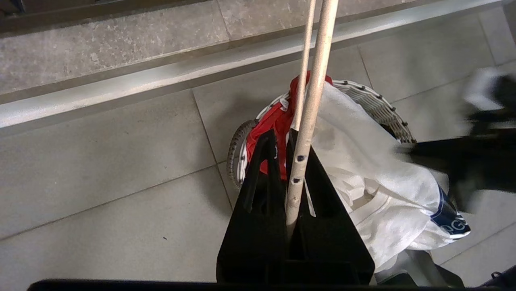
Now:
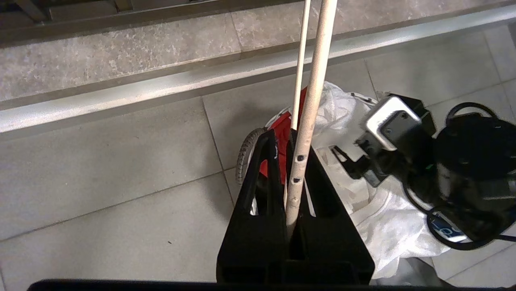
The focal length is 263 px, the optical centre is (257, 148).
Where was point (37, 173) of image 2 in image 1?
[24, 173]
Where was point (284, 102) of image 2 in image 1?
[276, 92]
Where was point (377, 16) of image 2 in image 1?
[370, 0]
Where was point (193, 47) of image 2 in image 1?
[179, 38]
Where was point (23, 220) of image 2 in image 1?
[13, 221]
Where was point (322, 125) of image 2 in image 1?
hidden
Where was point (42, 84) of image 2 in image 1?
[20, 81]
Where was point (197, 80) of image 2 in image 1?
[185, 72]
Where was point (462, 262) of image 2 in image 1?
[458, 246]
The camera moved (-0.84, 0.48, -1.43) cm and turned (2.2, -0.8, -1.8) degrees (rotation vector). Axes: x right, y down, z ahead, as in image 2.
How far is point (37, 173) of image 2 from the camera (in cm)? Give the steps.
Match in image 1: (24, 173)
Lens distortion: small
With the camera's turn undone = (24, 173) rotated by (-2.2, 0.8, 1.8) degrees = (29, 176)
Parallax in x = 29 - 37 = -8 px, too small to triangulate
Depth by eye ≈ 70.5 cm
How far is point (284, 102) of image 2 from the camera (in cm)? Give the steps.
Match in image 1: (276, 92)
Lens distortion: small
With the camera's turn undone = (276, 92) rotated by (-2.2, 0.8, 1.8) degrees = (281, 103)
Parallax in x = 281 - 284 = -3 px, too small to triangulate
Depth by eye ≈ 88.8 cm
